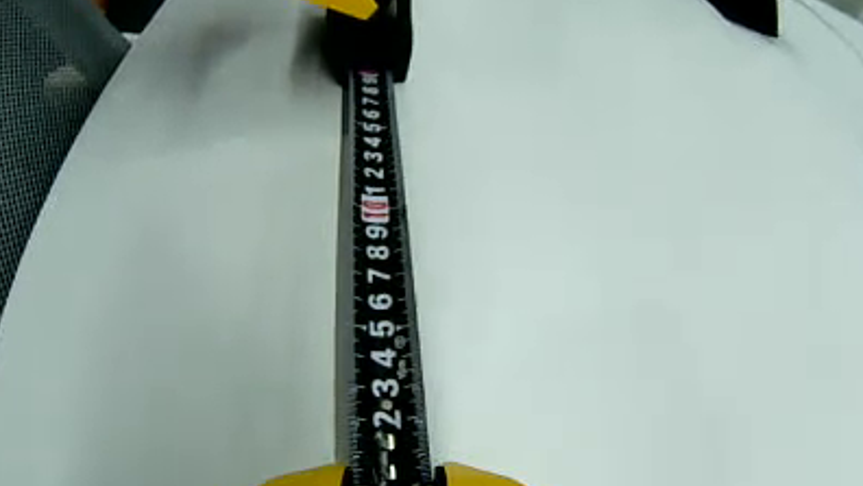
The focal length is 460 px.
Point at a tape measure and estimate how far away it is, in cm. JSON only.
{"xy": [384, 399], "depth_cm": 13.2}
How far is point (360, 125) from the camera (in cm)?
20.8
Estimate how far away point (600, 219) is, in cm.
18.9
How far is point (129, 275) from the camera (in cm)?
17.4
